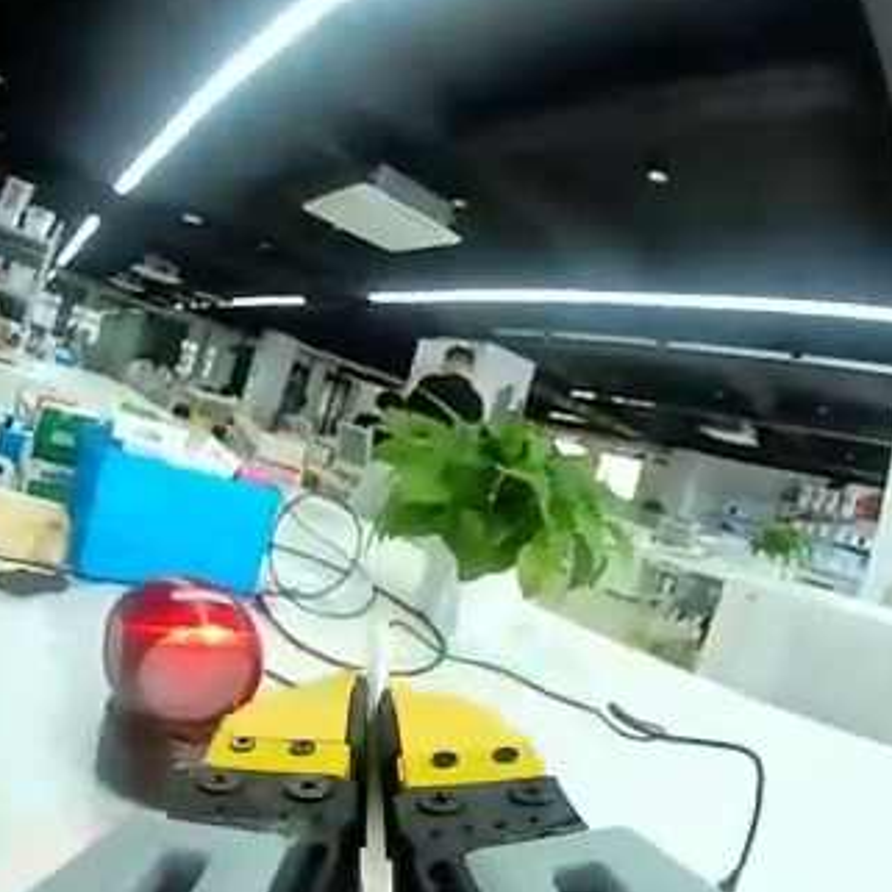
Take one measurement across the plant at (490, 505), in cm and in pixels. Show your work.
Physical span ≈ 28.8 cm
Edges: (387, 500), (609, 512)
Span in pixels = sqrt((609 - 387)^2 + (512 - 500)^2) = 222 px
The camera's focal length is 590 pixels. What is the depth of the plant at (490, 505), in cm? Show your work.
Distance from the camera = focal length * physical span / span in pixels = 590 * 28.8 / 222 = 76.5 cm
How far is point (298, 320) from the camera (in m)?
5.654
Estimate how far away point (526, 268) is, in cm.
448.1
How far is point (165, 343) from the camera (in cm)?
579.1
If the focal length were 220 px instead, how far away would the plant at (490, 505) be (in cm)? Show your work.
Distance from the camera = focal length * physical span / span in pixels = 220 * 28.8 / 222 = 28.5 cm
